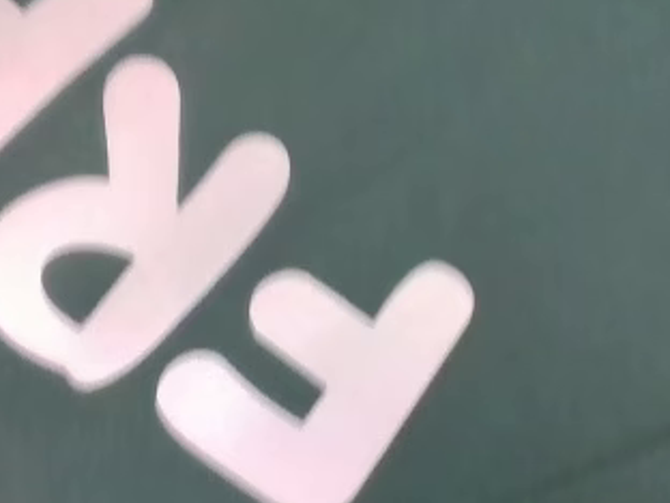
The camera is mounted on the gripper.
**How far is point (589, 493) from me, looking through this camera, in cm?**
Close to 20.4 centimeters.

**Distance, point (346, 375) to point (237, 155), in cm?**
They're about 4.0 centimeters apart.

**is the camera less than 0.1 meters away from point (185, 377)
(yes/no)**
no

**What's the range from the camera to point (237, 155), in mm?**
214 millimeters.

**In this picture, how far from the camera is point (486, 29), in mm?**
Maybe 222 millimeters.

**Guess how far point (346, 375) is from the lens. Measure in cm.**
Point (346, 375) sits about 20.6 centimeters away.

